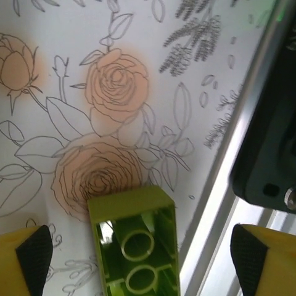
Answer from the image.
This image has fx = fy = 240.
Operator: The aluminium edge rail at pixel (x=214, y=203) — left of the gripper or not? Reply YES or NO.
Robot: NO
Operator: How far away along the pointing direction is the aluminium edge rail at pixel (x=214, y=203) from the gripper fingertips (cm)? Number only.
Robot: 3.1
